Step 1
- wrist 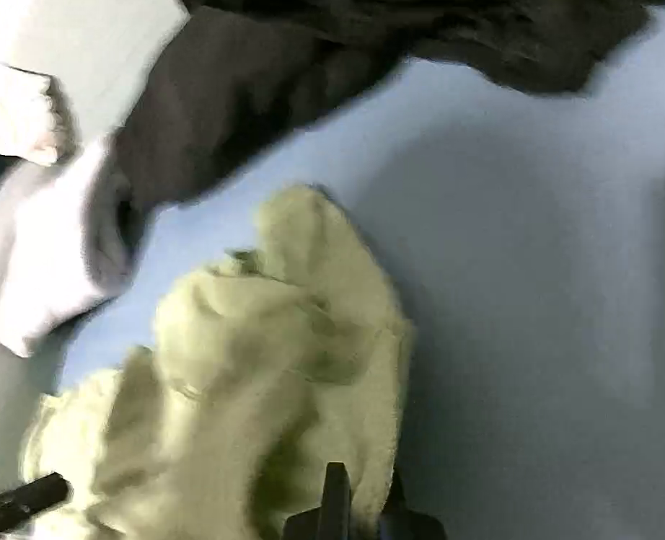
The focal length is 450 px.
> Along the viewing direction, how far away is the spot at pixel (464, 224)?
From the viewpoint of this photo, the spot at pixel (464, 224) is 7.7 in away.
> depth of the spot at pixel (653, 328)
The camera is separated from the spot at pixel (653, 328) by 5.0 in.
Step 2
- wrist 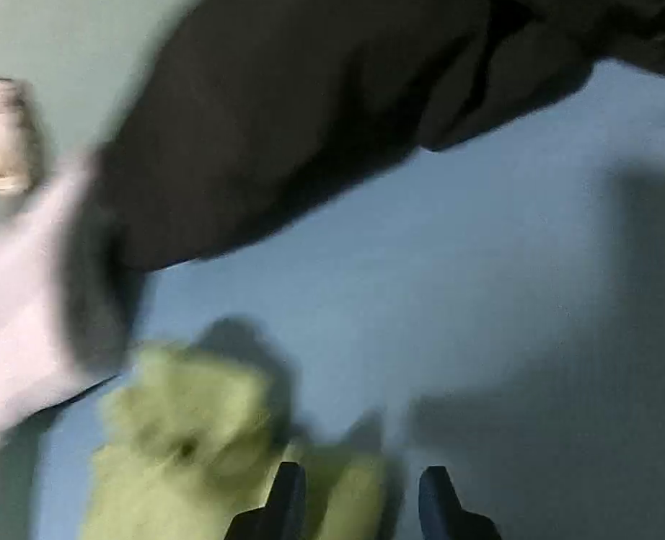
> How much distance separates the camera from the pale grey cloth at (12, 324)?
Looking through the camera, the pale grey cloth at (12, 324) is about 11.8 in away.
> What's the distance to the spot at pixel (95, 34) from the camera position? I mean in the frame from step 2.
The scene depth at the spot at pixel (95, 34) is 14.4 in.
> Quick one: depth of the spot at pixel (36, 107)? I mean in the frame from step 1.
The camera sees the spot at pixel (36, 107) at a depth of 22.1 in.
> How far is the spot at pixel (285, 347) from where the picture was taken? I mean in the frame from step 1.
The spot at pixel (285, 347) has a depth from the camera of 6.7 in.
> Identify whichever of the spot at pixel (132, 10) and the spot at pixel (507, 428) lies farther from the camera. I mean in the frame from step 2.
Of the spot at pixel (132, 10) and the spot at pixel (507, 428), the one farther from the camera is the spot at pixel (132, 10).
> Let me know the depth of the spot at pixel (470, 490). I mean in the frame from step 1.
The range from the camera to the spot at pixel (470, 490) is 5.5 in.
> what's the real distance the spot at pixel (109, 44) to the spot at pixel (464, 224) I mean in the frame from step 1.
The estimated distance from the spot at pixel (464, 224) to the spot at pixel (109, 44) is 22.9 in.
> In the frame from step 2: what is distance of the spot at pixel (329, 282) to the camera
The distance between the lens and the spot at pixel (329, 282) is 9.0 in.
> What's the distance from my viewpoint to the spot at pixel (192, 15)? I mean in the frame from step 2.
The spot at pixel (192, 15) is at a depth of 8.4 in.
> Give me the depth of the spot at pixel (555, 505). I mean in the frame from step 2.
Measured from the camera, the spot at pixel (555, 505) is 4.6 in away.
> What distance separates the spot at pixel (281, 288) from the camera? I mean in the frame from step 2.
The spot at pixel (281, 288) appears at a camera distance of 9.8 in.
